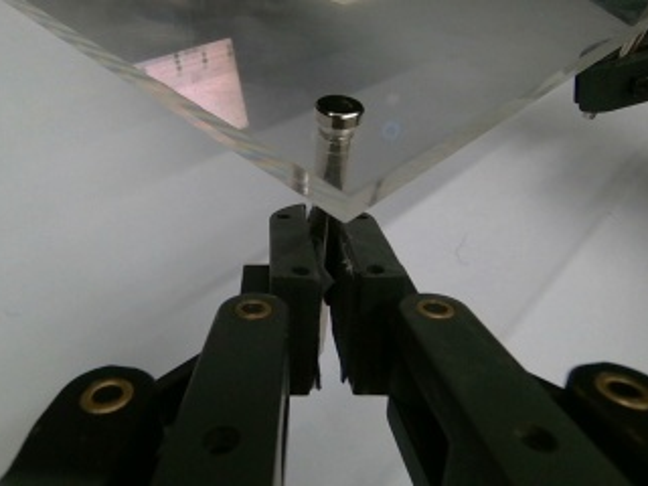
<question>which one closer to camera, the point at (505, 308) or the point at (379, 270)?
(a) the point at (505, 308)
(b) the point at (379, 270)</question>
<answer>(b) the point at (379, 270)</answer>
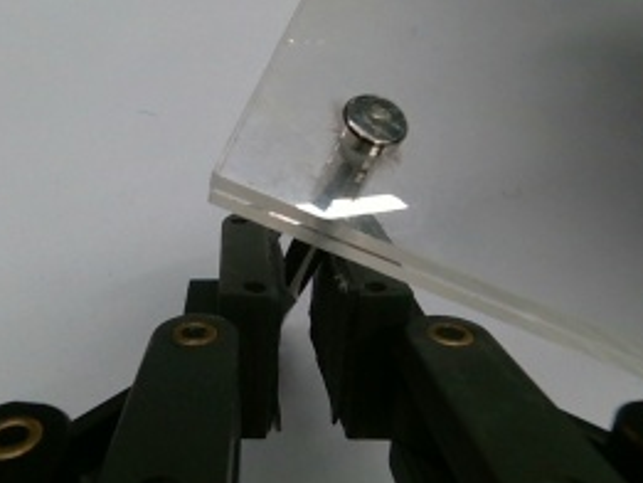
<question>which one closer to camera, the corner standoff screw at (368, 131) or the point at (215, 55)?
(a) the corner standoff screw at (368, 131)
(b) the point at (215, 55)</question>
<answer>(a) the corner standoff screw at (368, 131)</answer>
